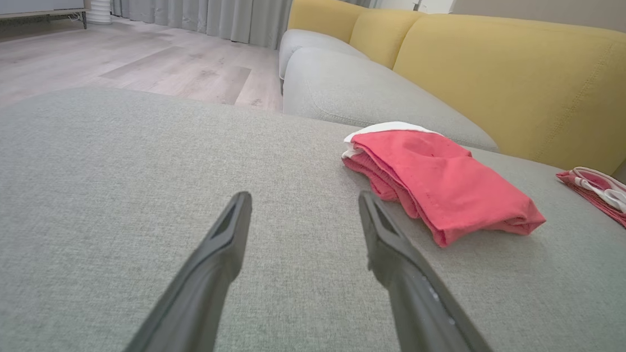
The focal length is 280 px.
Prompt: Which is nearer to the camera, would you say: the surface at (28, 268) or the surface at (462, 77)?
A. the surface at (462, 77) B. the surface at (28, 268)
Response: B

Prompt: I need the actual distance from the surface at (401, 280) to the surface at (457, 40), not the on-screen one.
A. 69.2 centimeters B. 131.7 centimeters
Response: B

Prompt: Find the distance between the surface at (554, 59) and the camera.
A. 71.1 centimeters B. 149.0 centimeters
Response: A

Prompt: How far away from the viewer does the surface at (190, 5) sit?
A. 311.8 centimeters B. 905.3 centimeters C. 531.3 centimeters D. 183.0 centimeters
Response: A

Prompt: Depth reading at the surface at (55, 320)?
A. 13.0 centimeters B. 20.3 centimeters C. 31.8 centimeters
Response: A

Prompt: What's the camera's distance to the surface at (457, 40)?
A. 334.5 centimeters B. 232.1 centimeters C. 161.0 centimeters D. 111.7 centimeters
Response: D

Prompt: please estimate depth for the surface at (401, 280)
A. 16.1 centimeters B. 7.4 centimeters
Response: B

